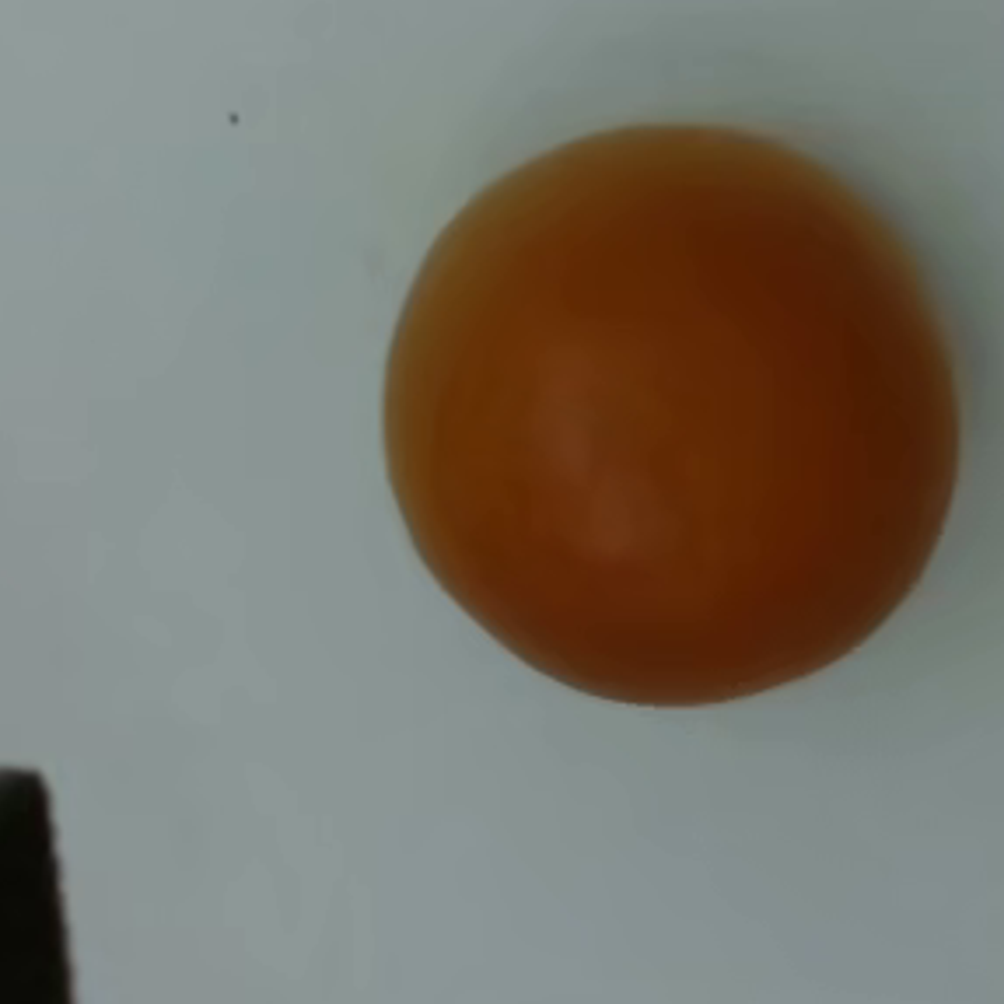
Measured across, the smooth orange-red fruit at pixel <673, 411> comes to 6.6cm.
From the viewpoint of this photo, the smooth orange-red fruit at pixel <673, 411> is 22.4cm away.
